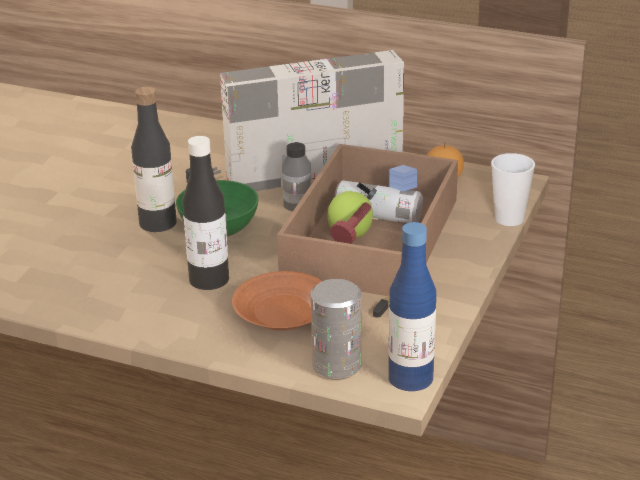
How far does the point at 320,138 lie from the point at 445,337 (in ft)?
1.60

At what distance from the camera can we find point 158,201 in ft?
6.63

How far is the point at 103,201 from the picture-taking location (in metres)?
2.13

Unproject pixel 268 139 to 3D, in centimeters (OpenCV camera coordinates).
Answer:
(-8.4, -16.4, 211.1)

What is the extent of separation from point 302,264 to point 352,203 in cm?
13.7

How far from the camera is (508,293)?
2523mm

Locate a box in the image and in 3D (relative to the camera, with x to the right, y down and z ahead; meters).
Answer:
(309, 112), at (-0.017, -0.207, 2.107)

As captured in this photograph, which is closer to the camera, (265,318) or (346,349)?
(346,349)

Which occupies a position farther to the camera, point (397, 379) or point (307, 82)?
point (307, 82)

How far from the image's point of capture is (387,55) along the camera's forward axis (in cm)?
213.2

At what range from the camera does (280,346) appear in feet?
5.85

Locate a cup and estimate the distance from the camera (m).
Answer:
(511, 187), 2.001 m

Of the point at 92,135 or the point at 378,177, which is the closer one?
the point at 378,177

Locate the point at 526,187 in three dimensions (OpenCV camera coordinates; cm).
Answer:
(32.0, -8.1, 200.9)

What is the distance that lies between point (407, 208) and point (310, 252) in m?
0.21

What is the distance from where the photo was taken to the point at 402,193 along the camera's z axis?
79.83 inches

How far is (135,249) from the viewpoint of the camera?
200.5 cm

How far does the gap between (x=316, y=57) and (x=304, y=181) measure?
432 mm

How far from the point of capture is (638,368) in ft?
9.74
